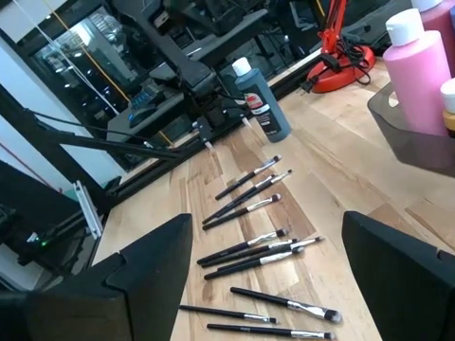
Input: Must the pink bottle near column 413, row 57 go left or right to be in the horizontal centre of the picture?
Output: left
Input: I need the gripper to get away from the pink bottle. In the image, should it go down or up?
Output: down
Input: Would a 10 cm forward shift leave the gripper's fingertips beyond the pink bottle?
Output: no
